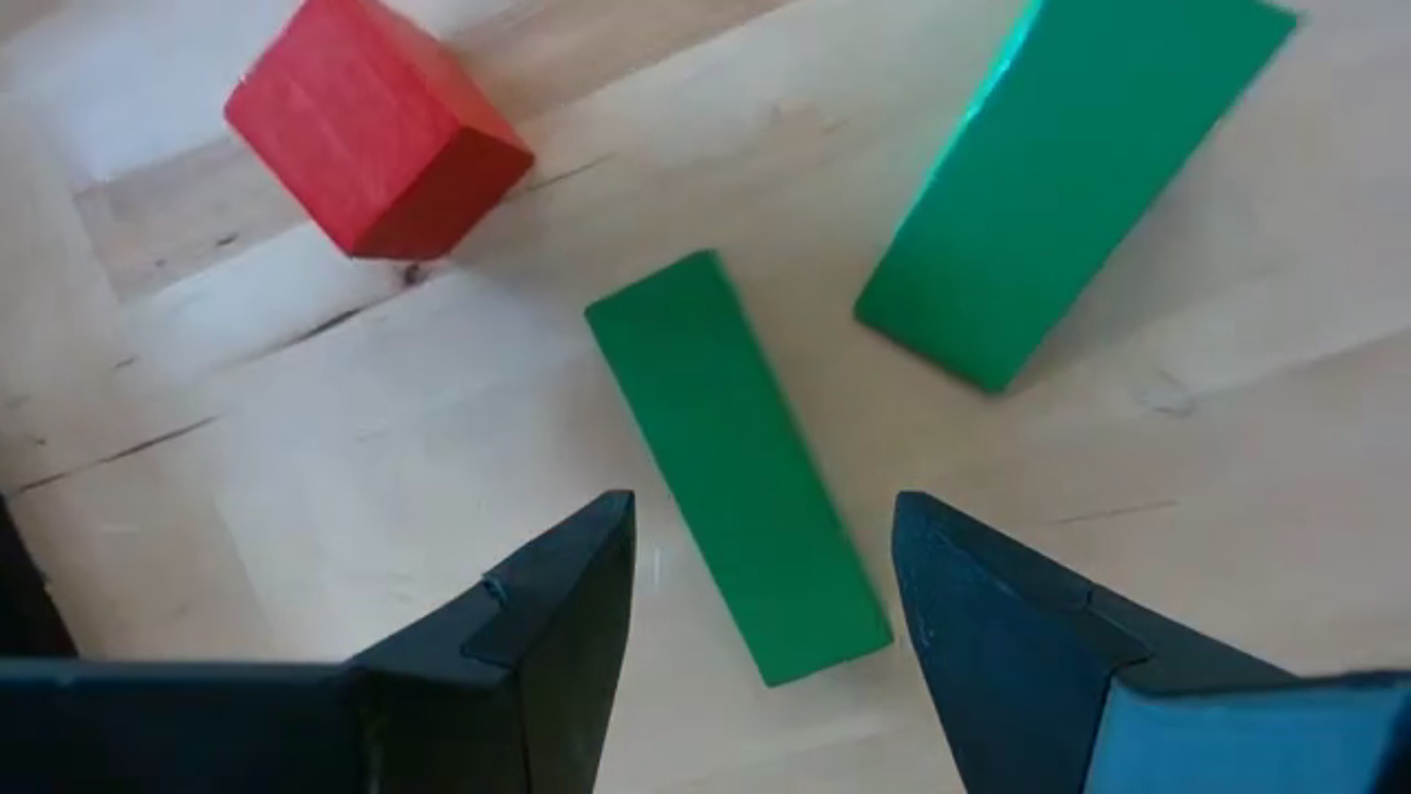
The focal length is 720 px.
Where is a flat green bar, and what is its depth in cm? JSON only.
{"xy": [739, 462], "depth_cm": 12.4}
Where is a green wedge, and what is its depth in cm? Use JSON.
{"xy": [1065, 179], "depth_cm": 10.4}
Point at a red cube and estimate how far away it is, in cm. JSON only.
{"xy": [378, 122], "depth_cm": 10.5}
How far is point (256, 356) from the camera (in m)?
0.148
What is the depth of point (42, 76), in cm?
14.3
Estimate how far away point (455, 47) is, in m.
0.130
